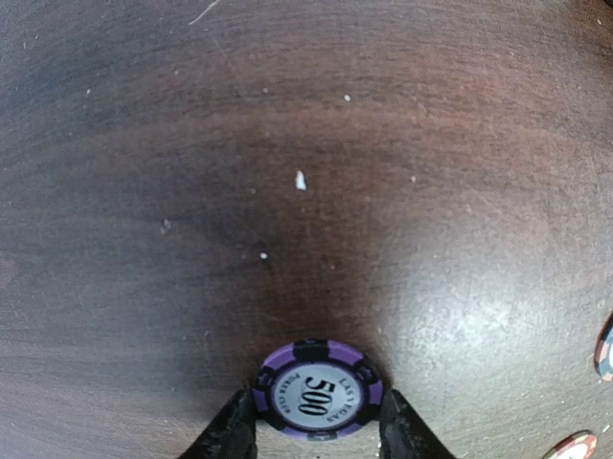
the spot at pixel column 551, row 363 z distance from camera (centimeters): 9
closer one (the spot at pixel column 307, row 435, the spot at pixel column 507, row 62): spot at pixel column 507, row 62
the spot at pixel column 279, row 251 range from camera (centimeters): 8
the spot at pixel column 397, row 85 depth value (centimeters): 7
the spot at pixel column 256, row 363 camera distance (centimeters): 9
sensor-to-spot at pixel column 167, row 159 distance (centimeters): 8
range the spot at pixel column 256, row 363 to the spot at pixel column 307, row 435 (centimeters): 3
